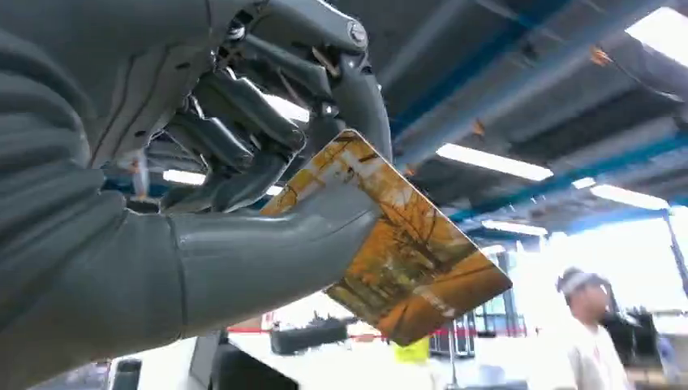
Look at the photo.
distance from camera to the point at x=374, y=28? No need to be exact. Say it as you would aloud.
Answer: Two hundred two centimetres
What's the depth of the point at x=381, y=69 in this frame? No need to be exact. Say it as you would aloud.
Answer: Two hundred thirty-four centimetres
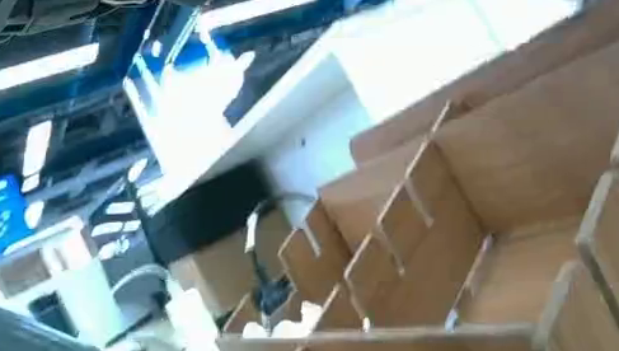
distance from camera to the point at x=501, y=248? No need to be exact. Say it as you would aloud.
Answer: Twenty-two centimetres
What's the depth of the point at x=514, y=350 in this frame? No need to be exact. Say it as you would aloud.
Answer: Eleven centimetres
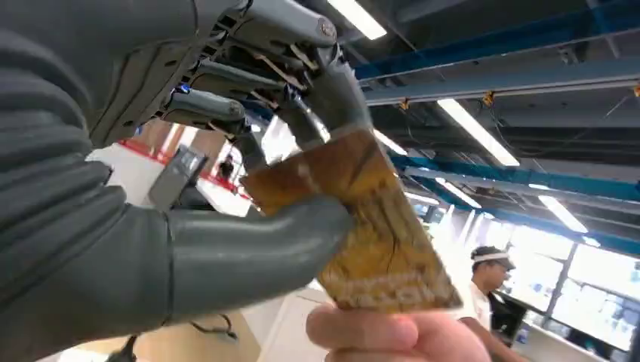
distance from camera to the point at x=300, y=313? No need to be exact. Say it as you would aloud.
Answer: Thirty-nine centimetres
